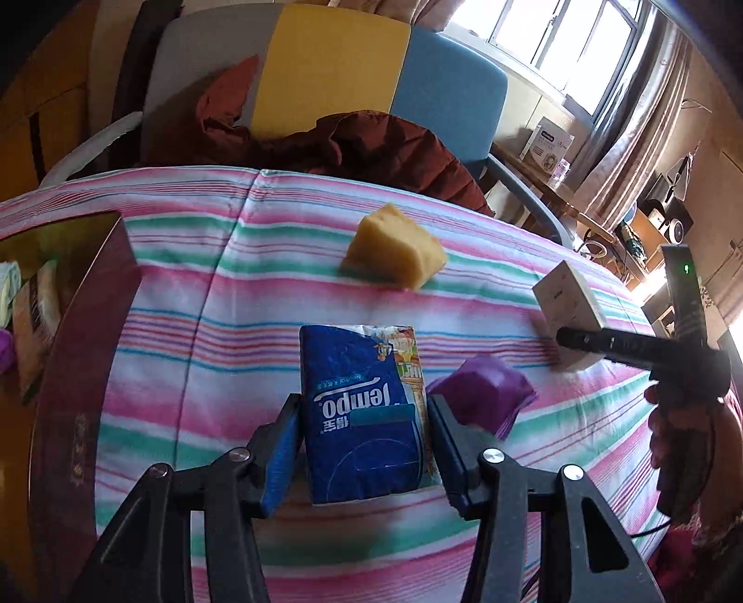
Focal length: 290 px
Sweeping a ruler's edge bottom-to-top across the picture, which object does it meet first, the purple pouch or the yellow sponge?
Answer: the purple pouch
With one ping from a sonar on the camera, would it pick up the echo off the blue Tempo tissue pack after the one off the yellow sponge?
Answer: no
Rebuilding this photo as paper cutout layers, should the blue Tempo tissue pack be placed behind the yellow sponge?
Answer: no
